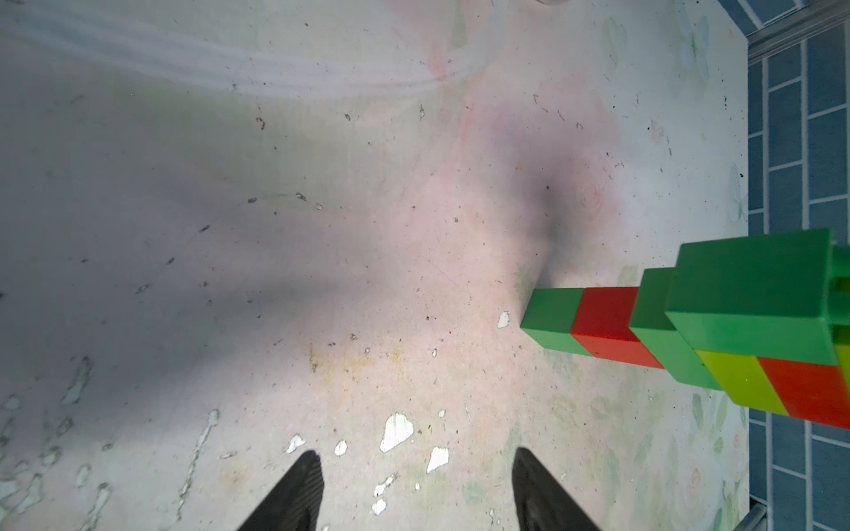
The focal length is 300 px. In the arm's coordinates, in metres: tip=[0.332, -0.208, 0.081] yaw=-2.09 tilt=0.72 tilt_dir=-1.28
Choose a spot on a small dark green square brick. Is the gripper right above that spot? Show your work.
Small dark green square brick: at (553, 305)
Going straight down, the gripper lands at: (348, 392)
Gap right in the picture ≈ 0.134 m
Gap up in the picture ≈ 0.040 m
Picture right, in the arm's axes = (cos(yaw), sin(yaw)) = (cos(-2.09), sin(-2.09)) = (-0.496, -0.868)
Picture up, in the arm's axes = (-sin(yaw), cos(yaw)) = (0.868, -0.496)
Move = gap right × picture right + gap up × picture up = 0.134 × (-0.496, -0.868) + 0.040 × (0.868, -0.496) = (-0.032, -0.136) m
Goal = tip + move = (0.332, -0.208) + (-0.032, -0.136) = (0.300, -0.344) m
Distance to move = √((-0.032)² + (-0.136)²) = 0.140 m
Lined up (within 0.02 m)? 0.140 ≥ 0.02, so no
